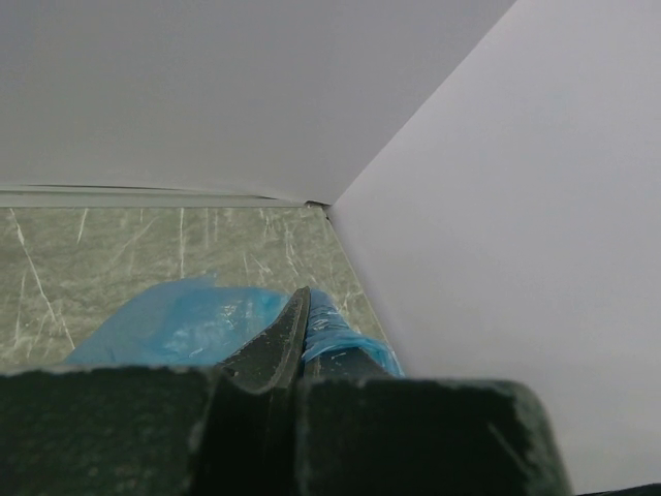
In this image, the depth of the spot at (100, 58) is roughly 472 mm.
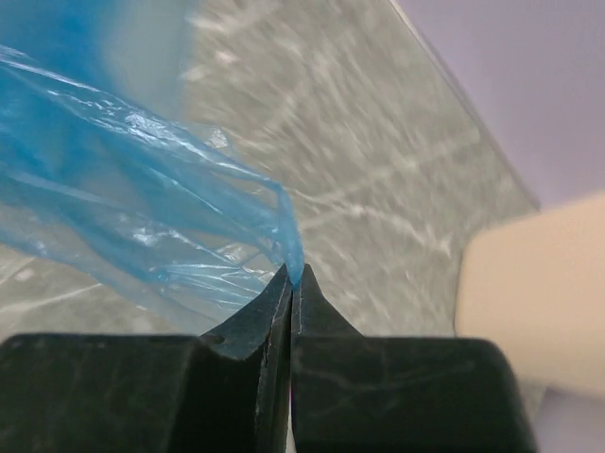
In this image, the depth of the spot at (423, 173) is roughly 493 mm.
